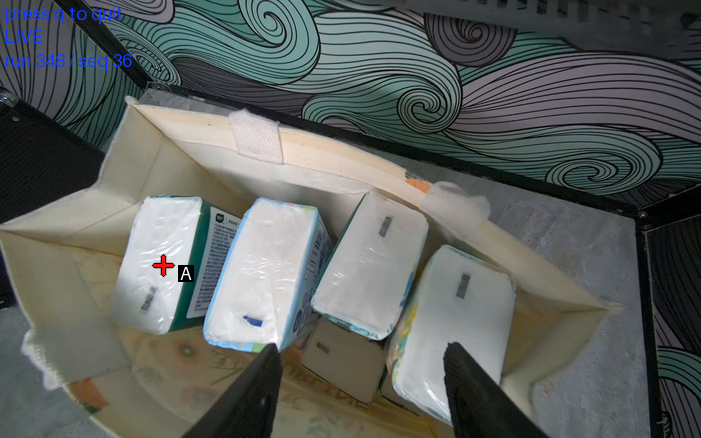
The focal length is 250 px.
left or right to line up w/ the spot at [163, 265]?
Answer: left
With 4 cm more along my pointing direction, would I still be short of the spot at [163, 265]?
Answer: yes
